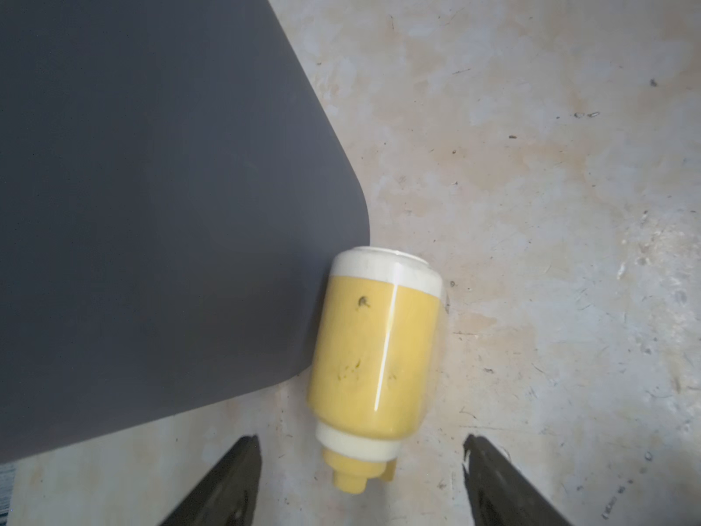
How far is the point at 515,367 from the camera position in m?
0.155

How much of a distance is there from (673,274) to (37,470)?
1.581 ft

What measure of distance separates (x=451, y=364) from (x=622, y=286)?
0.093 metres

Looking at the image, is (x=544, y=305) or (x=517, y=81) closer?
(x=544, y=305)

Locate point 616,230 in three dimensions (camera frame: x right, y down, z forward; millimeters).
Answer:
(141, -16, 155)

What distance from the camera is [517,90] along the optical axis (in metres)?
0.190

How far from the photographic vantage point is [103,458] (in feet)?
0.767

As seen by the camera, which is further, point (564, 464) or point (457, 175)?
point (457, 175)

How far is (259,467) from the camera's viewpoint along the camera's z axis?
3.35 inches

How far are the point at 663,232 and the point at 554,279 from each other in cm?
5.4

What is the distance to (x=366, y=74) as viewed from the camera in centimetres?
23.0

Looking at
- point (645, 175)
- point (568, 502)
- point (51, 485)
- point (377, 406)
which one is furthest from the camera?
point (51, 485)

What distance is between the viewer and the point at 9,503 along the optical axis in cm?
25.7

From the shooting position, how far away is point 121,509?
217mm

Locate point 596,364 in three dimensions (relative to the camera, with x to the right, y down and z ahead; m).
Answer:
(0.124, 0.048, 0.144)

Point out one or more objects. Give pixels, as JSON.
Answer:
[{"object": "bin", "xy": [104, 205]}]

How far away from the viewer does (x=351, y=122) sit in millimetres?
225

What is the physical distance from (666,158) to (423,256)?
5.21 inches
